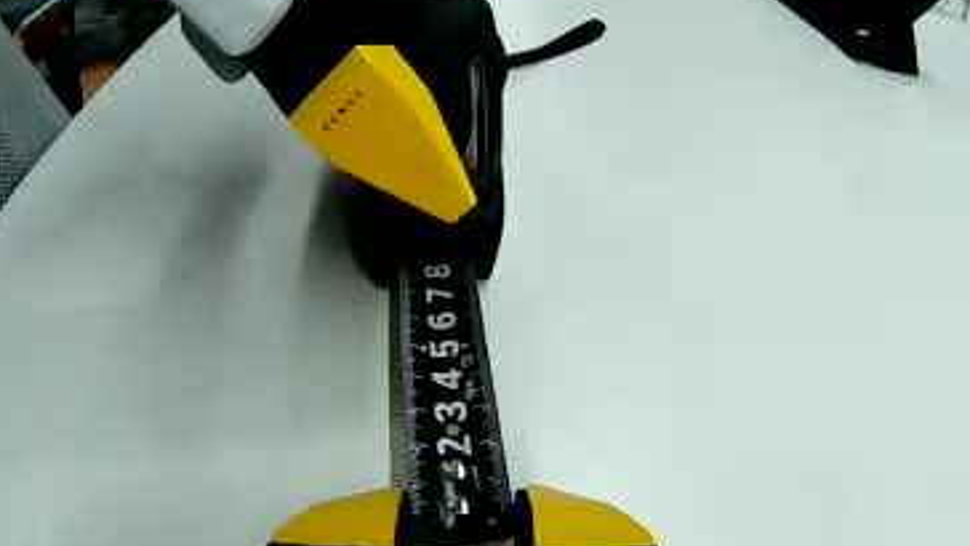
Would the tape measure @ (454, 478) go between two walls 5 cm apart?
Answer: yes
